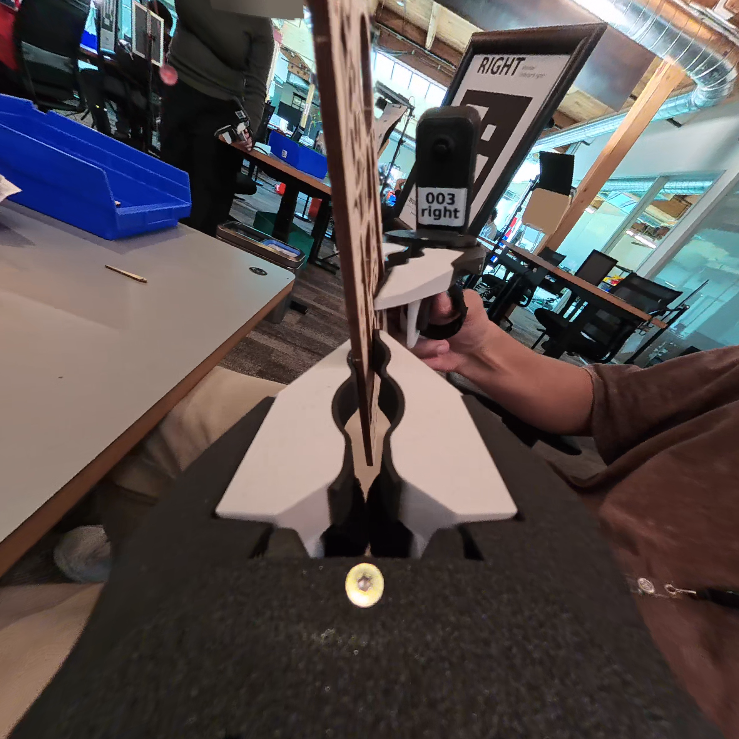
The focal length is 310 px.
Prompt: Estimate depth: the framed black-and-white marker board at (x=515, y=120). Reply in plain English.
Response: The framed black-and-white marker board at (x=515, y=120) sits 422 mm from the camera.

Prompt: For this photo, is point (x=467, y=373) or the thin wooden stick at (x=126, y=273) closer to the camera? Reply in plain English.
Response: Of the two, point (x=467, y=373) and the thin wooden stick at (x=126, y=273), the one nearest the camera is point (x=467, y=373).

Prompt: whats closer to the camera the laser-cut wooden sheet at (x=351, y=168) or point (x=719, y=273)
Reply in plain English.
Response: Checking the laser-cut wooden sheet at (x=351, y=168) against point (x=719, y=273), the one with less depth is the laser-cut wooden sheet at (x=351, y=168).

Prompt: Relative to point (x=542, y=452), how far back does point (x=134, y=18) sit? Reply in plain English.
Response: Point (x=134, y=18) is farther from the camera than point (x=542, y=452) by 1691 mm.

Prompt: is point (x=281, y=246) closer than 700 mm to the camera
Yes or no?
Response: No.

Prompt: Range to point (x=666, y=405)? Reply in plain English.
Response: The distance between the camera and point (x=666, y=405) comes out to 328 mm.

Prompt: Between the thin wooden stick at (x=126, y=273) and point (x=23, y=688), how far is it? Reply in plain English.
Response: Measured point to point, point (x=23, y=688) and the thin wooden stick at (x=126, y=273) are 425 mm apart.

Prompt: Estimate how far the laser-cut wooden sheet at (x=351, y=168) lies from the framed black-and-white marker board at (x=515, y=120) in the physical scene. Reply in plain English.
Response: Measured point to point, the framed black-and-white marker board at (x=515, y=120) and the laser-cut wooden sheet at (x=351, y=168) are 488 mm apart.

